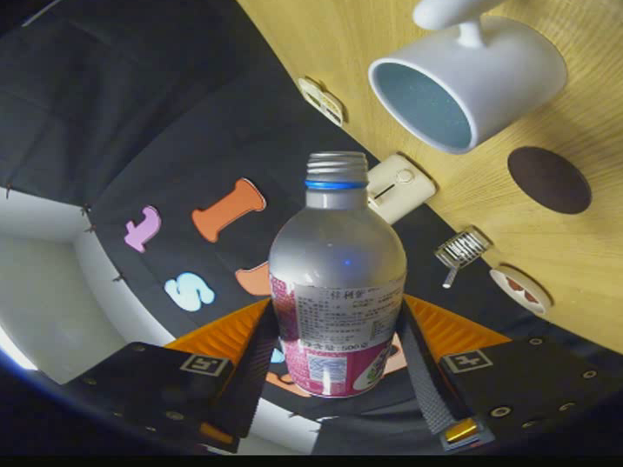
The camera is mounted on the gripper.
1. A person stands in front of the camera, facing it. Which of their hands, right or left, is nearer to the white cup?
left
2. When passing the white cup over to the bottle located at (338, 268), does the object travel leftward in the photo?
yes
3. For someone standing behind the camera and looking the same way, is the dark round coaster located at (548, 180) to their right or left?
right
